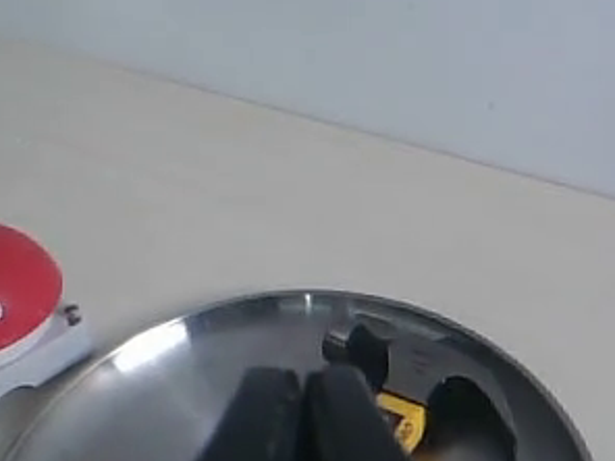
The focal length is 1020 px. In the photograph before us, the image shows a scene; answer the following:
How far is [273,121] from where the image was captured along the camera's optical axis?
708 mm

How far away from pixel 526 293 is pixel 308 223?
137mm

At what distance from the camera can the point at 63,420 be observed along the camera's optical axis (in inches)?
19.36

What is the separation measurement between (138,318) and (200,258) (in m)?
0.057

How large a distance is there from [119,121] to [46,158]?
0.198 ft

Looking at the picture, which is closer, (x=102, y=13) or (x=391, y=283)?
(x=391, y=283)

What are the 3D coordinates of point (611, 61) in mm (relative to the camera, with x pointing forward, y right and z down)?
(556, 166, -92)

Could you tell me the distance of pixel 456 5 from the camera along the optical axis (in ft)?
1.933

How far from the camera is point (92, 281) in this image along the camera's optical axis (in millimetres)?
589

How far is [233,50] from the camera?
71.2 centimetres

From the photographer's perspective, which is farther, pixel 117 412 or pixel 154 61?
pixel 154 61

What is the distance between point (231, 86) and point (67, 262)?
0.199m

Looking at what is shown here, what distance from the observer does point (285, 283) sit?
0.574m

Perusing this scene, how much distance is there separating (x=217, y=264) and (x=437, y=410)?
170 mm

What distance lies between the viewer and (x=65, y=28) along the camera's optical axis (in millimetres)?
799

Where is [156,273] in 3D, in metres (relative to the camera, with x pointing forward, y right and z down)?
(0.590, -0.087, 0.024)

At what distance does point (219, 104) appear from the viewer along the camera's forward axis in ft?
2.398

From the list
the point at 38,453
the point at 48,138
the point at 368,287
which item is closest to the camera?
the point at 38,453

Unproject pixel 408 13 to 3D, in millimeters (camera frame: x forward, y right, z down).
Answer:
(612, 61, -131)

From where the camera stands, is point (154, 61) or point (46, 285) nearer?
point (46, 285)

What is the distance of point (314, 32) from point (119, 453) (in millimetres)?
307

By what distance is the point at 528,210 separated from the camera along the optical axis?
2.012 feet

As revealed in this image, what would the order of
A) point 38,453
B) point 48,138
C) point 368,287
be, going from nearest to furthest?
point 38,453 → point 368,287 → point 48,138
